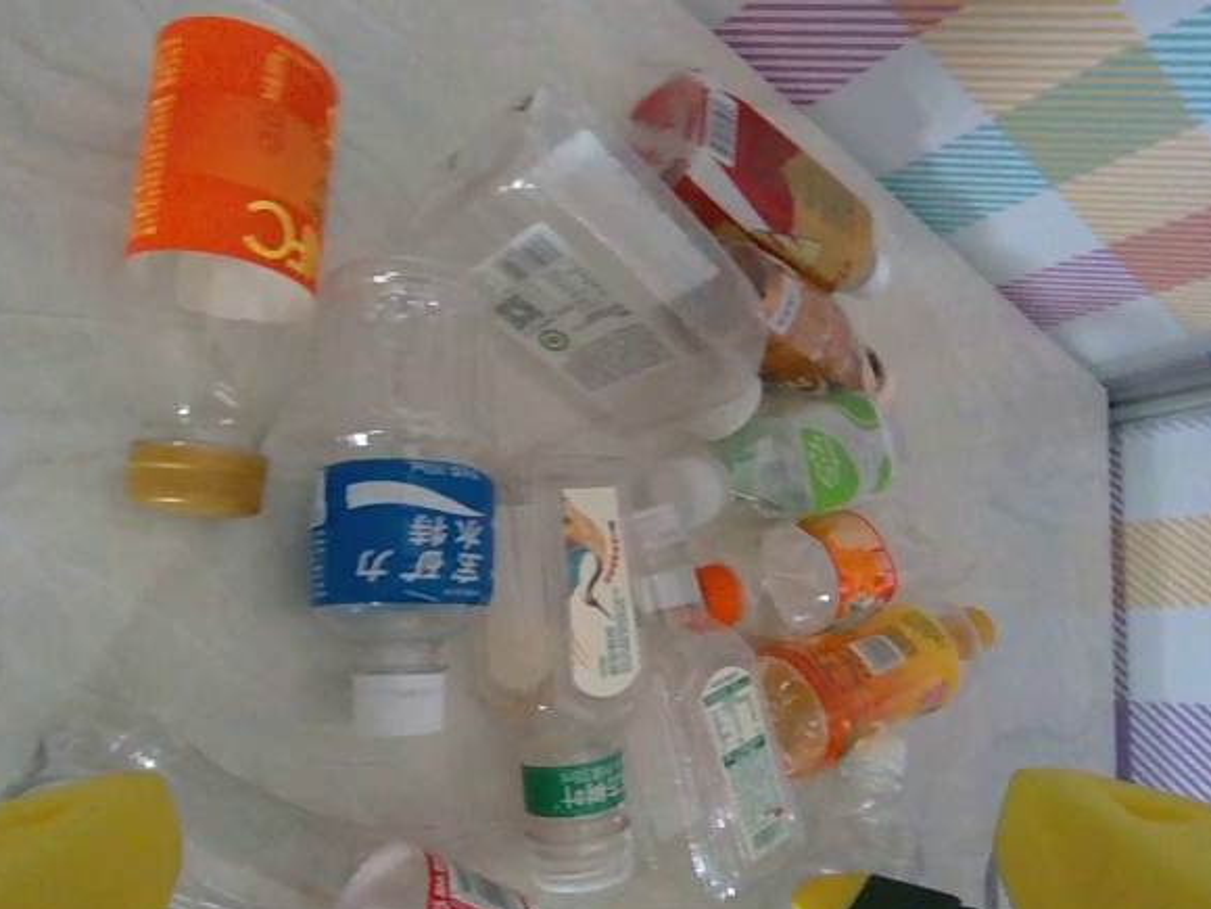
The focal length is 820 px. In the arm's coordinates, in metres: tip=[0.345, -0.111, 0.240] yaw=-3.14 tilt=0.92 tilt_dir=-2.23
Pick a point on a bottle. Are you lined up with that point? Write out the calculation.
Bottle: pixel (241, 105)
Going straight down, the gripper lands at: (150, 737)
Gap right in the image ≈ -0.008 m, ignoring height (the point only appears right of the landing spot because of the viewpoint)
Gap up in the image ≈ 0.186 m
Image right, in the arm's axes = (cos(yaw), sin(yaw)) = (cos(-3.14), sin(-3.14)) = (-1.000, -0.002)
Image up, in the arm's axes = (-sin(yaw), cos(yaw)) = (0.002, -1.000)
Move = gap right * image right + gap up * image up = -0.008 * (-1.000, -0.002) + 0.186 * (0.002, -1.000) = (0.008, -0.186) m
New position = tip + move = (0.345, -0.111) + (0.008, -0.186) = (0.353, -0.297) m
Length of the move = sqrt(0.008^2 + (-0.186)^2) = 0.186 m
Lined up (within 0.02 m)? 0.186 >= 0.02, so no
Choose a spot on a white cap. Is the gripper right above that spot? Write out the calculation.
White cap: pixel (723, 418)
Going straight down, the gripper lands at: (150, 737)
Gap right in the image ≈ 0.212 m
Gap up in the image ≈ 0.134 m
Image right, in the arm's axes = (cos(yaw), sin(yaw)) = (cos(-3.14), sin(-3.14)) = (-1.000, -0.002)
Image up, in the arm's axes = (-sin(yaw), cos(yaw)) = (0.002, -1.000)
Move = gap right * image right + gap up * image up = 0.212 * (-1.000, -0.002) + 0.134 * (0.002, -1.000) = (-0.212, -0.134) m
New position = tip + move = (0.345, -0.111) + (-0.212, -0.134) = (0.133, -0.245) m
Length of the move = sqrt((-0.212)^2 + (-0.134)^2) = 0.251 m
Lined up (within 0.02 m)? 0.251 >= 0.02, so no
